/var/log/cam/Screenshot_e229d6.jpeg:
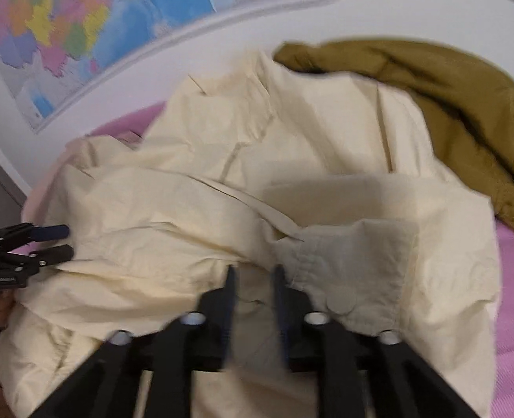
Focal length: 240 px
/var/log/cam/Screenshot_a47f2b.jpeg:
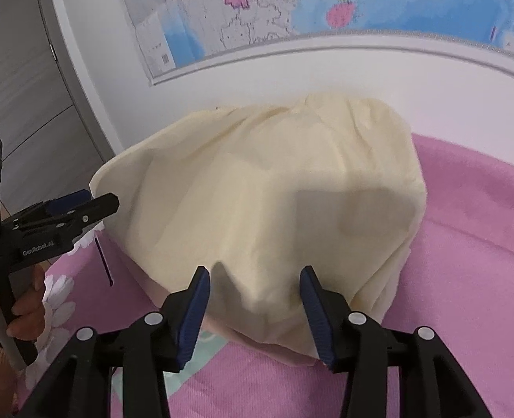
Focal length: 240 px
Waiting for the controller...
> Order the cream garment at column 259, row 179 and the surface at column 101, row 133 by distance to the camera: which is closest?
It looks like the cream garment at column 259, row 179 is nearer.
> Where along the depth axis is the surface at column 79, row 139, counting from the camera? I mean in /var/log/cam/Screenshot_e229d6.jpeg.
Looks like 47.4cm.
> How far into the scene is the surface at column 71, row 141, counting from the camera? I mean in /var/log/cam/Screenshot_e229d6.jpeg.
About 50.5cm.
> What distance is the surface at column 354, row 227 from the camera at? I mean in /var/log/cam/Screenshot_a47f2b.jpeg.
Looks like 12.2cm.
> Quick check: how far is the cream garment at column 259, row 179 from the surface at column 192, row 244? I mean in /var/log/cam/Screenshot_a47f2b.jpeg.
Roughly 5.4cm in a straight line.
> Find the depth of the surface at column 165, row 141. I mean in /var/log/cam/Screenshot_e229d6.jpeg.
The surface at column 165, row 141 sits about 27.3cm away.
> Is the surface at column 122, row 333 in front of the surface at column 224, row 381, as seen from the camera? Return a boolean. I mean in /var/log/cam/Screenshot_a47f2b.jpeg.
True
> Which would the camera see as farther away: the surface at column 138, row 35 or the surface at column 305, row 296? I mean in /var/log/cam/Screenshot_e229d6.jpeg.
The surface at column 138, row 35 is deeper.
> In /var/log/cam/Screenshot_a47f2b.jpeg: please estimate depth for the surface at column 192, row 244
13.5cm.
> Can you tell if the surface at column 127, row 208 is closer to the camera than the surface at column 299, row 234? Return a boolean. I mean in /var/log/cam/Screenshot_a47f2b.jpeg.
False
